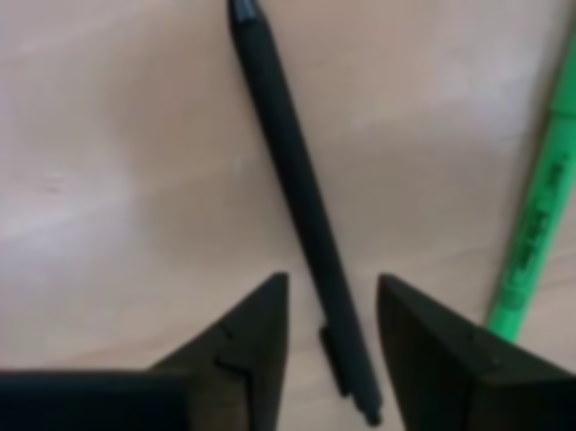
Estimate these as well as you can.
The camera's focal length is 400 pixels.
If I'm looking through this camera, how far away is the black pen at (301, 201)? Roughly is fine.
11 cm
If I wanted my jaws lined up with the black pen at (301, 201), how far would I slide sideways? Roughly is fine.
Left: 1 cm
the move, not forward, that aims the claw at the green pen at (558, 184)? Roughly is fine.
Right: 6 cm / up: 3 cm
